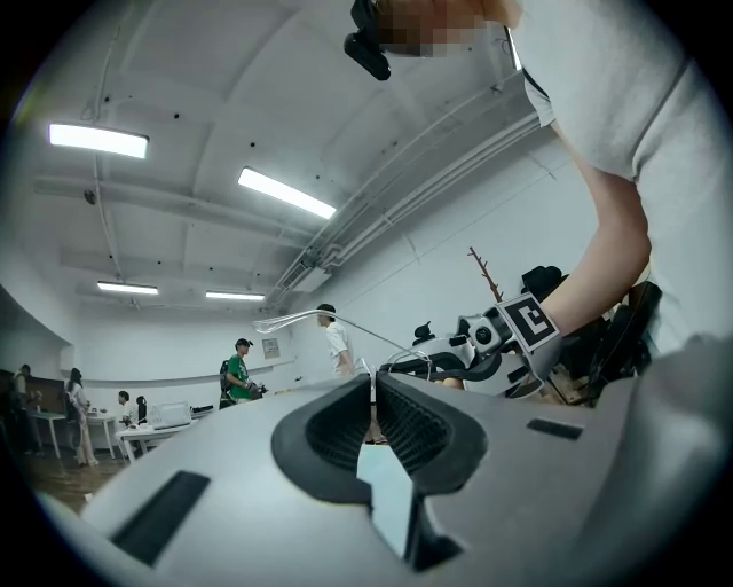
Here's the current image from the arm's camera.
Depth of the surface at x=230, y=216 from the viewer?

It's 2.241m away.

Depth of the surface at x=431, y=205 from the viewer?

It's 2.800m away.

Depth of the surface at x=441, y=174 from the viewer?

It's 2.106m away.

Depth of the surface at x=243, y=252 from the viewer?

It's 2.934m away.

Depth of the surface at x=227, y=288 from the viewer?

It's 3.317m away.

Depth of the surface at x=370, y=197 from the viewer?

It's 2.888m away.

